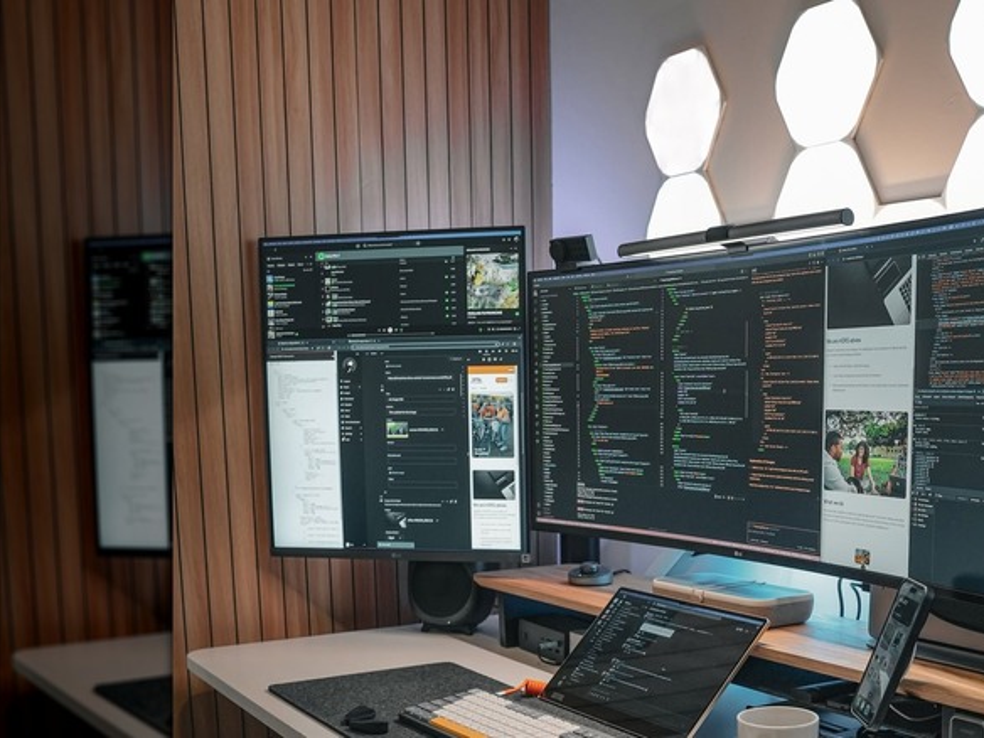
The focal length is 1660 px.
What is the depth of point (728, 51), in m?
2.554
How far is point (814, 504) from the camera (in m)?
2.095
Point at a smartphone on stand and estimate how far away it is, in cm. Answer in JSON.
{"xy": [892, 652], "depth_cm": 181.2}
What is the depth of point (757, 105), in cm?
249.9
